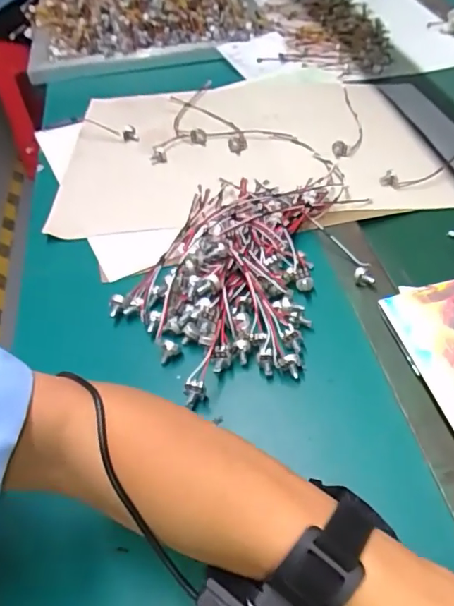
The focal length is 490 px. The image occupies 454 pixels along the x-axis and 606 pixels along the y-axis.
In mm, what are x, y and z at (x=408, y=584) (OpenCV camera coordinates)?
(85, 132, 206)

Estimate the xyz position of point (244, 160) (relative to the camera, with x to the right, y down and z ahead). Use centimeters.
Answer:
(3.3, -18.7, 69.3)

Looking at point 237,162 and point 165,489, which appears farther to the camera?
point 237,162

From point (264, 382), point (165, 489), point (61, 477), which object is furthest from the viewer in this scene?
point (264, 382)

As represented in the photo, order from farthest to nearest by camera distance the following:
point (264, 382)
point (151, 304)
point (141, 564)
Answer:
1. point (151, 304)
2. point (264, 382)
3. point (141, 564)

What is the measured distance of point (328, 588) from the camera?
0.209 metres

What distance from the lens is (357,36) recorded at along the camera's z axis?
0.940m

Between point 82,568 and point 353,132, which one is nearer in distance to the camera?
point 82,568

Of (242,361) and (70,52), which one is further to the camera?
(70,52)

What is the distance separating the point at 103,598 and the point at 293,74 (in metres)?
0.802

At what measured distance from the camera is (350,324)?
0.442 m

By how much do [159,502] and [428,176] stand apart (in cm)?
51.3

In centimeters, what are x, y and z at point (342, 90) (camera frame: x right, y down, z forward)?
(19.1, -33.1, 79.1)

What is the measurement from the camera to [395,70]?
828mm

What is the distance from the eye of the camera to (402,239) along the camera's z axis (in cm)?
53.5

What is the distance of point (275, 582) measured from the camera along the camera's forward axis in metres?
0.228

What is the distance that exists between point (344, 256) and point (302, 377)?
15.2cm

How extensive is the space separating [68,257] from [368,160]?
37.9cm

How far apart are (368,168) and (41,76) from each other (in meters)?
0.570

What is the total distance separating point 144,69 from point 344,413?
0.743m

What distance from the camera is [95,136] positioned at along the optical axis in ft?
2.487

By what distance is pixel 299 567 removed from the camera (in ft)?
0.715

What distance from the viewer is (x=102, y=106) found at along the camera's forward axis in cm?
84.2
